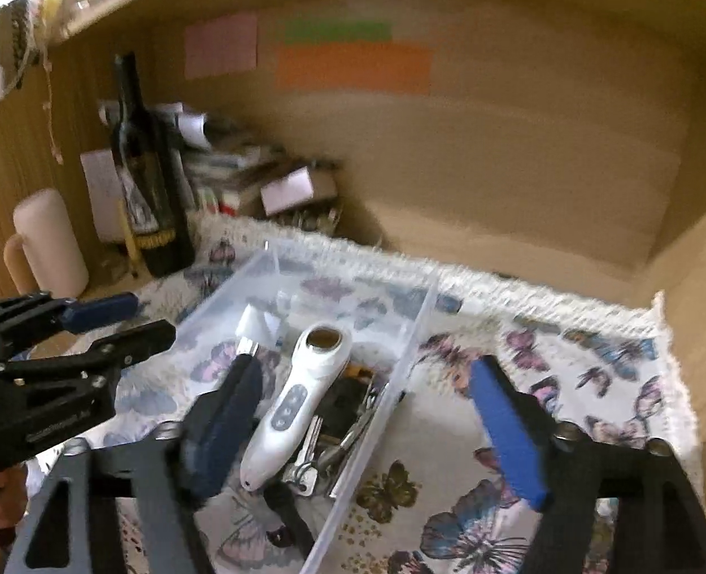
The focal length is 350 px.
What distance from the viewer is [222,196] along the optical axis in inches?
15.95

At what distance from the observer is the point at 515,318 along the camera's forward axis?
1.105ft

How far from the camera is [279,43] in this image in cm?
36.6

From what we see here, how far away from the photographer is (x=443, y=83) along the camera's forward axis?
33.2 cm

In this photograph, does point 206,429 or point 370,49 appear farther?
point 370,49

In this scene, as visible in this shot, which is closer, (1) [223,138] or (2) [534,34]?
(2) [534,34]

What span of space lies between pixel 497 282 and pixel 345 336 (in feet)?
0.609

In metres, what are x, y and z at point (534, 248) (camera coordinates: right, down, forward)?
(0.227, -0.047, 0.393)

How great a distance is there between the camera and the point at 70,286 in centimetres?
36.9

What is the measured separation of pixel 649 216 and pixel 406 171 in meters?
0.316

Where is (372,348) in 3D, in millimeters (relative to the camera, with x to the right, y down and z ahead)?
(18, 57, 316)

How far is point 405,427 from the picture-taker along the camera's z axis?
25.0 cm

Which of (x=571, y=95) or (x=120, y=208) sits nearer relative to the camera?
(x=571, y=95)

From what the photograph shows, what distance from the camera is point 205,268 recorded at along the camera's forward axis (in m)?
0.415

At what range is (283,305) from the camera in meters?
0.361

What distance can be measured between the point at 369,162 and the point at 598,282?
0.340 meters

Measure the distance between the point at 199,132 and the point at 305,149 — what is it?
15.1 centimetres

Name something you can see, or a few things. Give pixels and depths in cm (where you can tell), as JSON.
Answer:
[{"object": "clear plastic bin", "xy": [420, 317]}, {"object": "butterfly cloth", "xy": [571, 368], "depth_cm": 27.9}]
